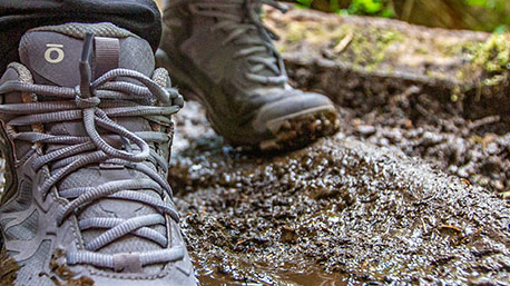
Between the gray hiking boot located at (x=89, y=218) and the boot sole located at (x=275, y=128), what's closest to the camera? The gray hiking boot.
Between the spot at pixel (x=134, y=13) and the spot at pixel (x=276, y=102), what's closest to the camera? The spot at pixel (x=134, y=13).
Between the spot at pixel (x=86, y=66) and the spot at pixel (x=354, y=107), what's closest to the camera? The spot at pixel (x=86, y=66).
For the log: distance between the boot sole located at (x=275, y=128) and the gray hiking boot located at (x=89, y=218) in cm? 22.4 cm.
